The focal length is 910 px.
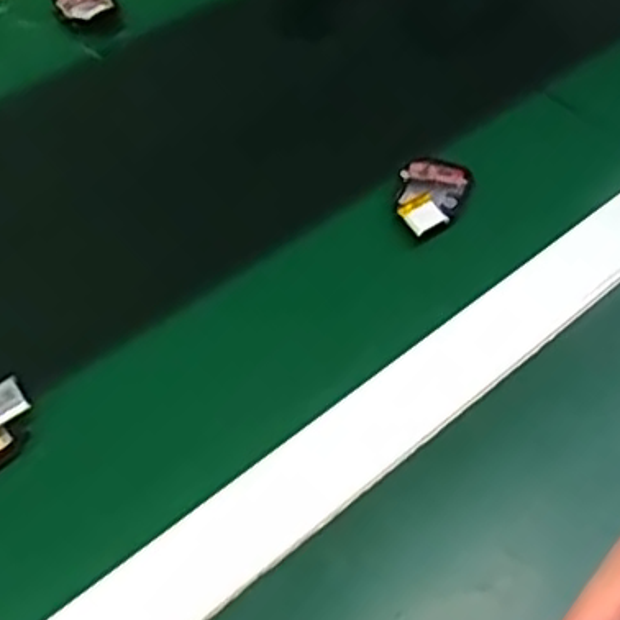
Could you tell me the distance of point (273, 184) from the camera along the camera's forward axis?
1494 millimetres

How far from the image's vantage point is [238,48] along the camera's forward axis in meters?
1.403

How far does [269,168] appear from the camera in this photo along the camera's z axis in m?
1.488

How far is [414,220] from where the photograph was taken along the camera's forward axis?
47.9 centimetres

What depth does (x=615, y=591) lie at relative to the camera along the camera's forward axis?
0.247 metres

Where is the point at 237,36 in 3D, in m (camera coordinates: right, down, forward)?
(-0.107, -0.414, 1.394)

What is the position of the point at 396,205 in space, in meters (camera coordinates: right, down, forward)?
(0.047, -0.057, 0.495)

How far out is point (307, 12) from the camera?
1.400 meters

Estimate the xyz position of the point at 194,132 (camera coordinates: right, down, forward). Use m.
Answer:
(-0.171, -0.273, 1.423)

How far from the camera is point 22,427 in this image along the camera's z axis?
0.431 metres

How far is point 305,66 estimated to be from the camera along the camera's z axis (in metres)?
1.449

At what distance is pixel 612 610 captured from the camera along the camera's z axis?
24.6cm
